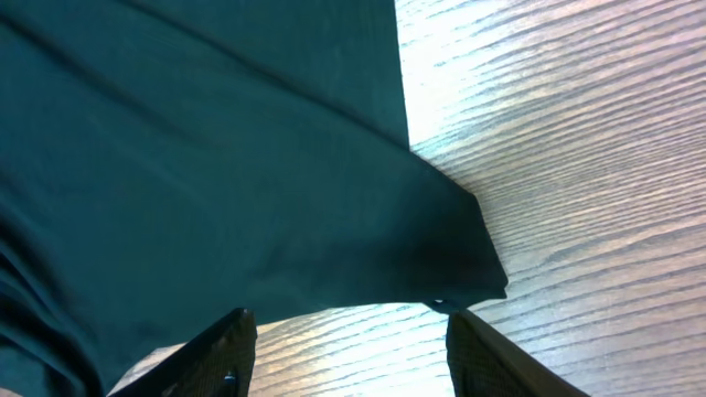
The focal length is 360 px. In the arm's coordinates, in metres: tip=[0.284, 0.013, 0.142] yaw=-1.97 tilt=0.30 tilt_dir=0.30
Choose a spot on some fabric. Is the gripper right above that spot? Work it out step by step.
Fabric: pixel (218, 189)
Going straight down, the gripper lands at: (395, 206)
Error right in the image ≈ -0.130 m
Error up in the image ≈ 0.006 m
Image right, in the arm's axes = (cos(yaw), sin(yaw)) = (cos(-1.97), sin(-1.97)) = (-0.389, -0.921)
Image up, in the arm's axes = (-sin(yaw), cos(yaw)) = (0.921, -0.389)
Move = error right * image right + error up * image up = -0.130 * (-0.389, -0.921) + 0.006 * (0.921, -0.389) = (0.056, 0.117) m
Target = tip + move = (0.284, 0.013) + (0.056, 0.117) = (0.340, 0.130) m
Distance to move = sqrt(0.056^2 + 0.117^2) = 0.130 m
Lined up (within 0.02 m)? 0.130 >= 0.02, so no
